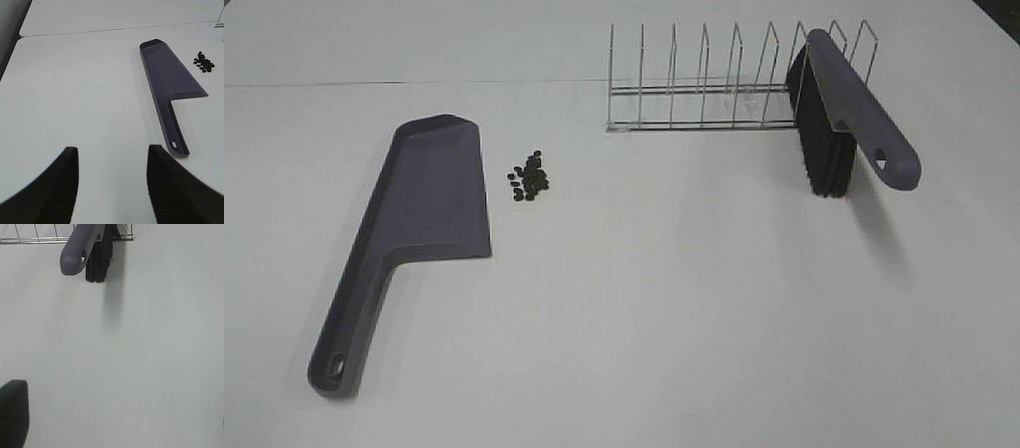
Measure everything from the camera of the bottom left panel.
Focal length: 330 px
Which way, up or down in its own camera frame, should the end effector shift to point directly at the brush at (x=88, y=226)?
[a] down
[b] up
[b] up
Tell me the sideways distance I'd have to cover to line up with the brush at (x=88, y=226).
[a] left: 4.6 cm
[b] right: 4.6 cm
[a] left: 4.6 cm
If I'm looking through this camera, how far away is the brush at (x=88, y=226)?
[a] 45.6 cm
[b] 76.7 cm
[a] 45.6 cm
